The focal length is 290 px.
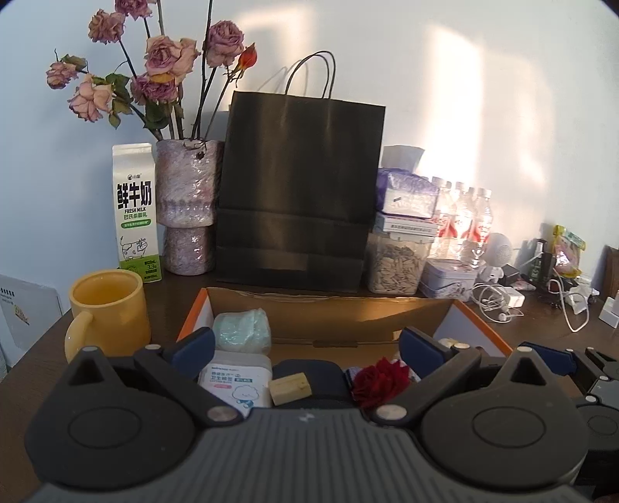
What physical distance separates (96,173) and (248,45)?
434 mm

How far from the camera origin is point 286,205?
0.463m

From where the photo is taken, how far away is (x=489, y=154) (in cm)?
54.7

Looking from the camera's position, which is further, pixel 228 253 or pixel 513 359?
pixel 228 253

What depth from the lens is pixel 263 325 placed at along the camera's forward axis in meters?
0.286

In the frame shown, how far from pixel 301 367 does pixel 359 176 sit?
1.023 feet

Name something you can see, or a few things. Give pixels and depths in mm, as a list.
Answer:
- seed jar (397, 267): 494 mm
- small tan block (290, 387): 216 mm
- milk carton (135, 213): 391 mm
- black paper bag (298, 194): 457 mm
- open cardboard box (348, 310): 339 mm
- yellow mug (108, 310): 237 mm

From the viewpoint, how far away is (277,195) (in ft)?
1.500

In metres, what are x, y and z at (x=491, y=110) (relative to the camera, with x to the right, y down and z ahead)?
(0.430, -0.345, 0.511)

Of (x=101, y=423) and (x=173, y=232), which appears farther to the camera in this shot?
(x=173, y=232)

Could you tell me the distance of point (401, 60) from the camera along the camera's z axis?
0.472 meters

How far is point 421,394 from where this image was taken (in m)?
0.065

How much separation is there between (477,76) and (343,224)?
1.621 ft

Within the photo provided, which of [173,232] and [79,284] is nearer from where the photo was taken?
[79,284]

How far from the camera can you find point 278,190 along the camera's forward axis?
45.6 cm

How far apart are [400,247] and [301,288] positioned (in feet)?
0.611

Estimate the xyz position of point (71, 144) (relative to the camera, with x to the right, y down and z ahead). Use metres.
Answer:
(-0.569, -0.274, 0.481)

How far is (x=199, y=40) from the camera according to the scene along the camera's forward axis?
1.419 ft
